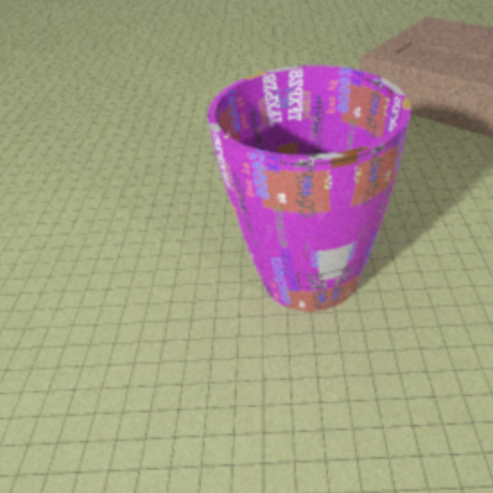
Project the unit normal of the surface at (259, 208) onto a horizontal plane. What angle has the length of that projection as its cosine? about 7°
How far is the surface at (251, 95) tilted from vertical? about 3°
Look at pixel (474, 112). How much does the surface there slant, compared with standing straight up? about 0°
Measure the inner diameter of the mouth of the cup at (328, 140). about 3.3 inches
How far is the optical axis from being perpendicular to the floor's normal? about 42°
